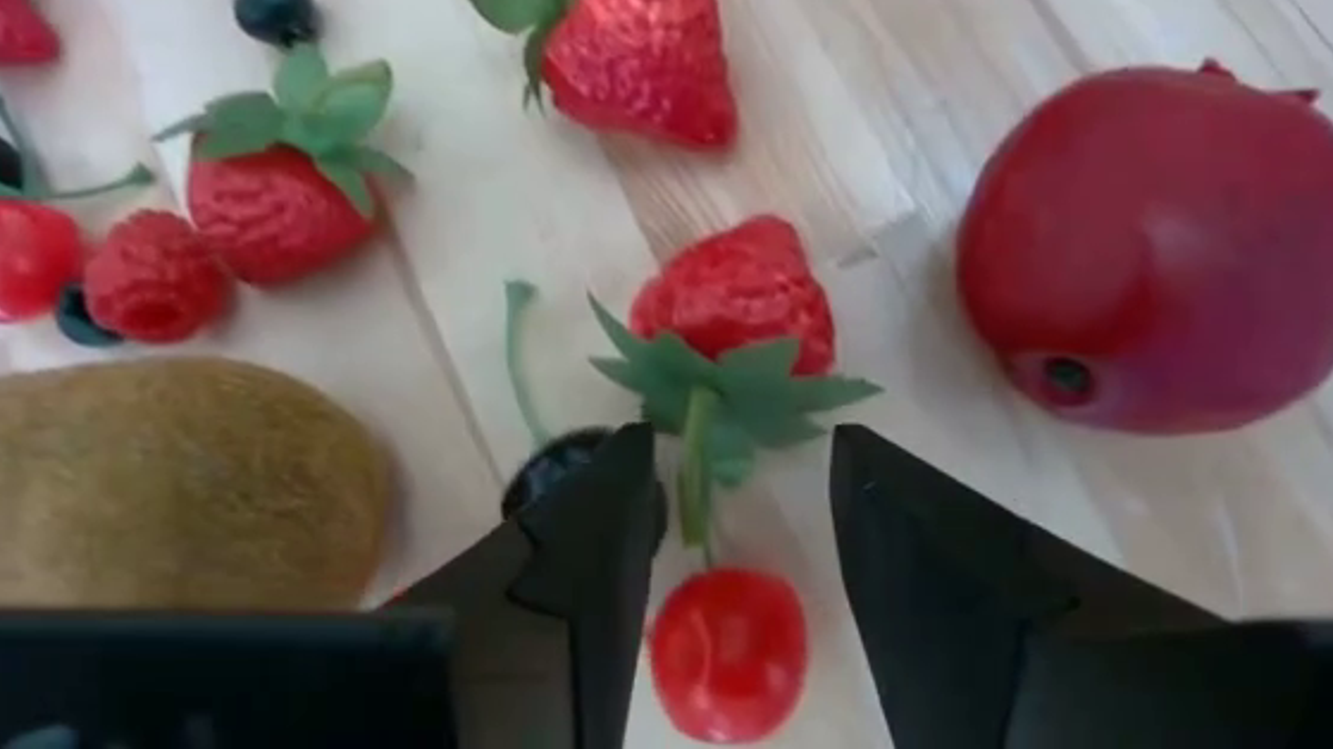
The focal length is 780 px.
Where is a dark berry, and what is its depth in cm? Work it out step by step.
Pixel: (275, 10)
Edges: (236, 20), (313, 4)
Apparent size = sqrt((313 - 236)**2 + (20 - 4)**2) = 79 px
Physical size ~ 1.5 cm
Distance from the camera = focal length * physical size / apparent size = 780 * 1.5 / 79 = 14.8 cm
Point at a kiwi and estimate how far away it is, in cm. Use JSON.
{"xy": [158, 483], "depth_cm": 10.1}
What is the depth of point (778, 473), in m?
0.13
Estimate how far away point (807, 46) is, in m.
0.14
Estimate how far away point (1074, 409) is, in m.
0.09
